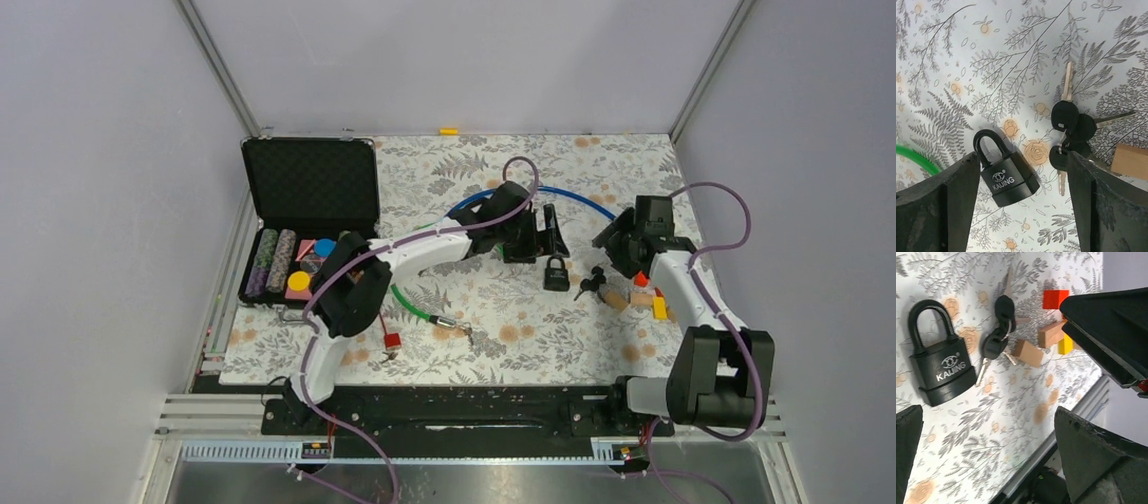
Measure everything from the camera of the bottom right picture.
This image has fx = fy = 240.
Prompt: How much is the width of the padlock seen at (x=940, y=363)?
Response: 2.1 inches or so.

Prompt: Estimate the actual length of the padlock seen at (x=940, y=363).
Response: I make the padlock seen at (x=940, y=363) about 3.5 inches.

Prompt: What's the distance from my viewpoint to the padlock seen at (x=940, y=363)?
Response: 8.1 inches.

